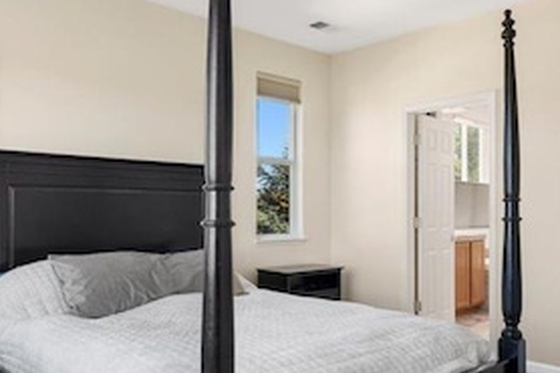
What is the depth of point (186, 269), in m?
3.40
